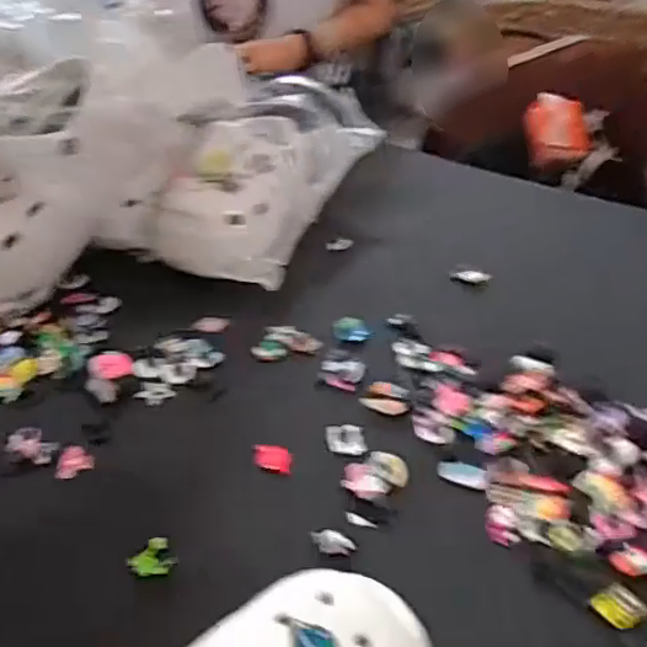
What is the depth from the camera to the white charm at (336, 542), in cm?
44.8
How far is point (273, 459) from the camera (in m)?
0.51
